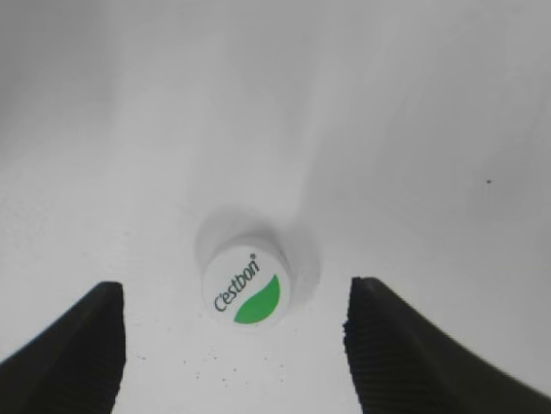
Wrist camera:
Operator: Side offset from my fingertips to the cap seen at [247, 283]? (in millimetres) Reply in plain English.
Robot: About 4 mm right, I think.
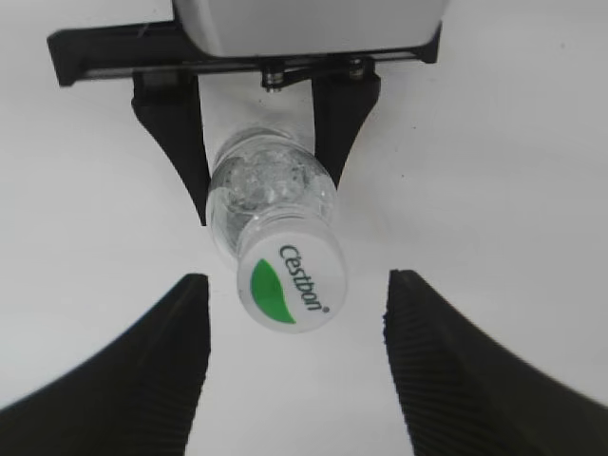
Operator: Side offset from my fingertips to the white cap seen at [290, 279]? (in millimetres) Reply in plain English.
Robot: About 3 mm left, I think.
